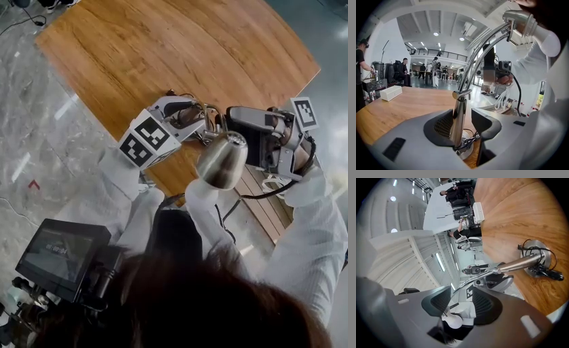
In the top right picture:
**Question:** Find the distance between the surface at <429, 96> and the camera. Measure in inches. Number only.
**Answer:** 20.9

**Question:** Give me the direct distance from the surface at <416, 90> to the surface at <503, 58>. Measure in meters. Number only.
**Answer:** 3.642

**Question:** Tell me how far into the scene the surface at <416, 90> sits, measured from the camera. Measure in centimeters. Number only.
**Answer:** 60.3

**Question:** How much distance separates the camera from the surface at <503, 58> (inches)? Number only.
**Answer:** 82.6

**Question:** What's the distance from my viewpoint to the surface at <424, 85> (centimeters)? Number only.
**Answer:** 238.1

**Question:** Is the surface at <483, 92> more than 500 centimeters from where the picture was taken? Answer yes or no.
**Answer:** No

